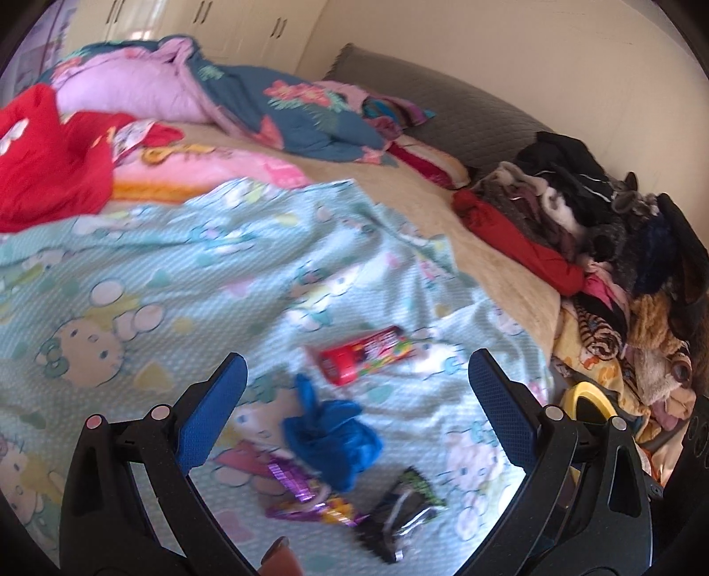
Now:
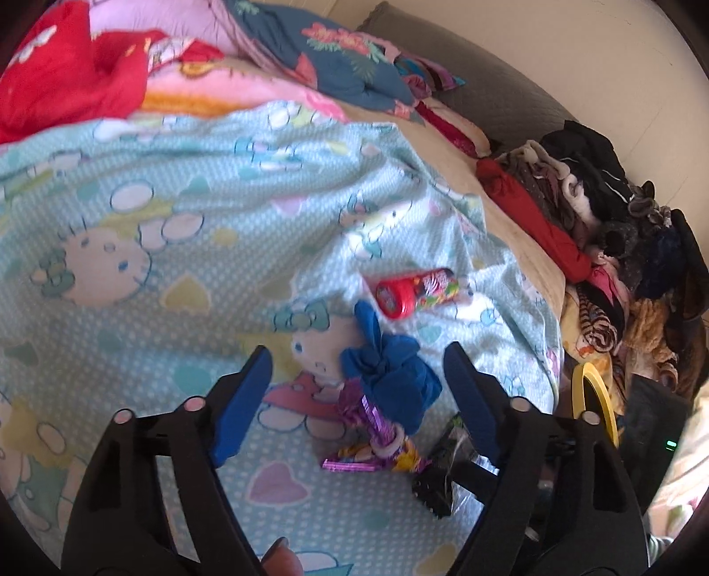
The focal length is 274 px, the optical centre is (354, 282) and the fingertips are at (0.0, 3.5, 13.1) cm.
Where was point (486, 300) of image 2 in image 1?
[448, 349]
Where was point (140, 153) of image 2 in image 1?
[112, 247]
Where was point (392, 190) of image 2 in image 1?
[346, 252]
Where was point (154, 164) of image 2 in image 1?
[123, 260]
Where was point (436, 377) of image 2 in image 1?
[377, 440]
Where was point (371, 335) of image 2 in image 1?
[308, 405]
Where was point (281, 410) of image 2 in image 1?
[230, 469]
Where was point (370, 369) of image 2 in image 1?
[306, 435]
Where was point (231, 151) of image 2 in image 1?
[187, 240]
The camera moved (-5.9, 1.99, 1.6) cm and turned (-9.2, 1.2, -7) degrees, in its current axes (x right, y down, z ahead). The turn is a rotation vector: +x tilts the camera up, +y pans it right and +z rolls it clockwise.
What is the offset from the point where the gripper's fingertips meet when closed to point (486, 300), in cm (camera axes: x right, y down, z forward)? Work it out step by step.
Match in image 1: (448, 349)
Lens distortion: too large to triangulate
Depth ≈ 28.5 cm
Right of the camera ≈ 15.1 cm
Down from the camera ≈ 2.1 cm
Offset = (right, down, depth) - fingertips = (15.1, 2.1, 28.5) - (0.0, 3.5, 13.1) = (15.1, -1.4, 15.4) cm
Between the fingers? no
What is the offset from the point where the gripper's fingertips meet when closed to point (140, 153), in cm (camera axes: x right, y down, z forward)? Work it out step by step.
Match in image 1: (112, 247)
Lens distortion: too large to triangulate
Depth ≈ 17.3 cm
Right of the camera ≈ -19.8 cm
Down from the camera ≈ -12.0 cm
Offset = (right, down, depth) - fingertips = (-19.8, -12.0, 17.3) - (0.0, 3.5, 13.1) = (-19.8, -15.5, 4.2) cm
Between the fingers? no
